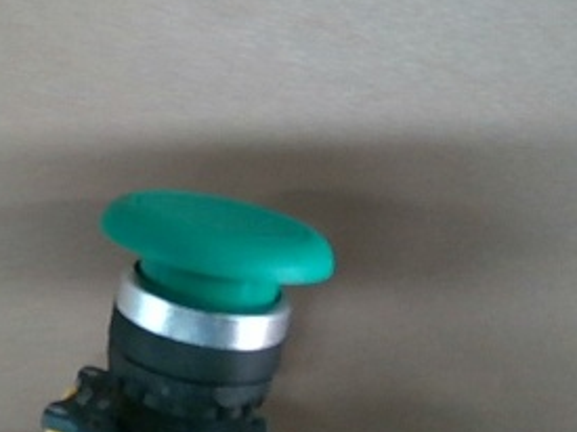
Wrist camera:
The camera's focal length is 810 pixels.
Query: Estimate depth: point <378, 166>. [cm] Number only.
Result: 16.3
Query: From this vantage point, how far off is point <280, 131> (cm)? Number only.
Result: 16.3
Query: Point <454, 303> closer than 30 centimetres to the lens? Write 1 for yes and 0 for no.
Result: 1
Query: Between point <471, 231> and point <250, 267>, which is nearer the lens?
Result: point <250, 267>
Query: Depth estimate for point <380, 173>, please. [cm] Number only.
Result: 16.3
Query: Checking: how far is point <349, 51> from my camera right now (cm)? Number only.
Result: 16.0
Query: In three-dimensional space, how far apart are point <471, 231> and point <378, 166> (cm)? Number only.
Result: 2.2
